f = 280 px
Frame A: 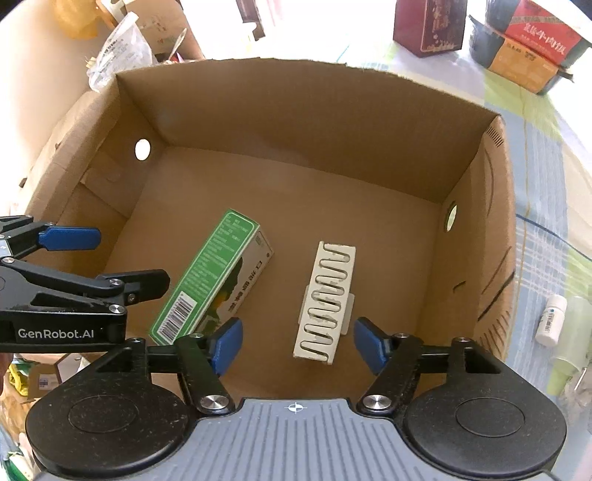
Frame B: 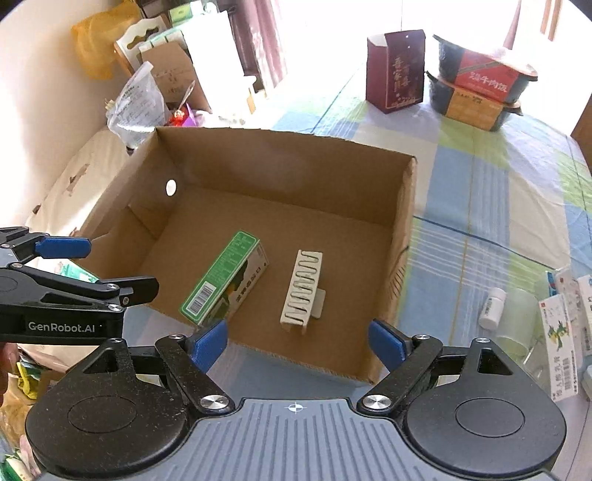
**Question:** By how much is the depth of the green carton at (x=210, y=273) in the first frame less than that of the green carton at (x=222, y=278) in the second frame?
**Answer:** 95 millimeters

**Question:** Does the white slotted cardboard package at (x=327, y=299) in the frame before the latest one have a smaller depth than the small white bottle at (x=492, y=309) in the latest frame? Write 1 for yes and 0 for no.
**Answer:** 1

